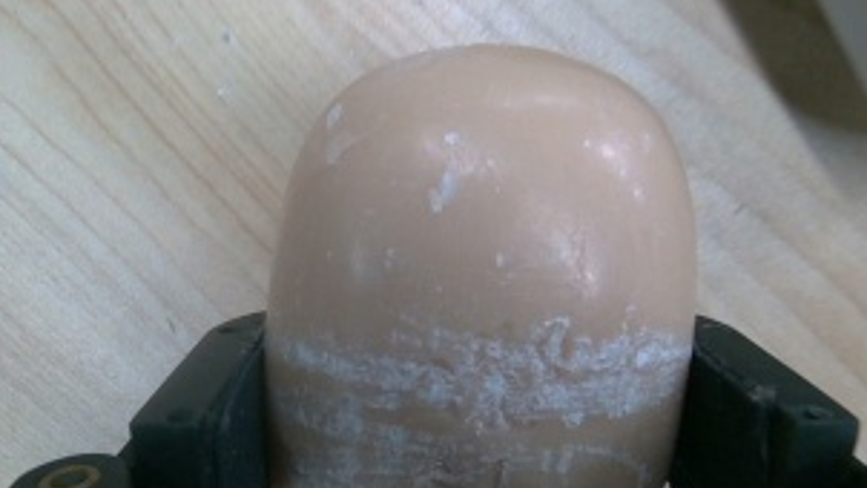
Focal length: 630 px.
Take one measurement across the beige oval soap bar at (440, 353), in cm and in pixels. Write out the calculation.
Real size ≈ 5.4 cm
Edges: (268, 338), (685, 376)
Apparent size = √((685 − 268)² + (376 − 338)²) = 419 px
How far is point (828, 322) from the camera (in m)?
0.13
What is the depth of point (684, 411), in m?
0.09
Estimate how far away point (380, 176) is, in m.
0.07
